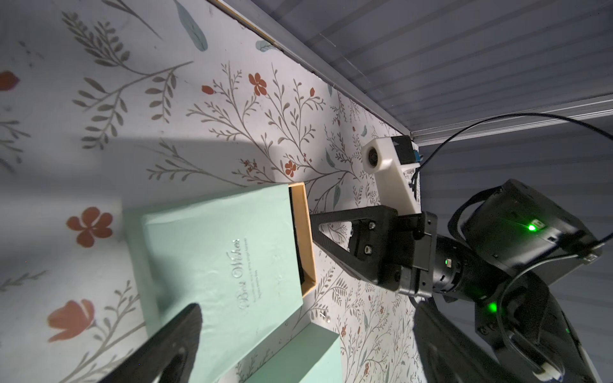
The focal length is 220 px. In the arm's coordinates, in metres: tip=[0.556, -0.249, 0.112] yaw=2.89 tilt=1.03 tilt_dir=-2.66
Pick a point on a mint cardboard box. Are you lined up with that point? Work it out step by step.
Mint cardboard box: at (214, 248)
Where the gripper would land, going straight down: (238, 291)
Error right in the image ≈ -0.018 m
Error up in the image ≈ 0.024 m
Image right, in the arm's axes = (cos(yaw), sin(yaw)) = (cos(2.89), sin(2.89)) = (-0.969, 0.249)
Image up, in the arm's axes = (-sin(yaw), cos(yaw)) = (-0.249, -0.969)
Move = error right · image right + error up · image up = -0.018 · (-0.969, 0.249) + 0.024 · (-0.249, -0.969) = (0.011, -0.028) m
Target = tip + move = (0.556, -0.249) + (0.011, -0.028) = (0.567, -0.277) m
Distance to move = √(0.011² + (-0.028)²) = 0.030 m
Lined up (within 0.02 m)? 0.030 ≥ 0.02, so no
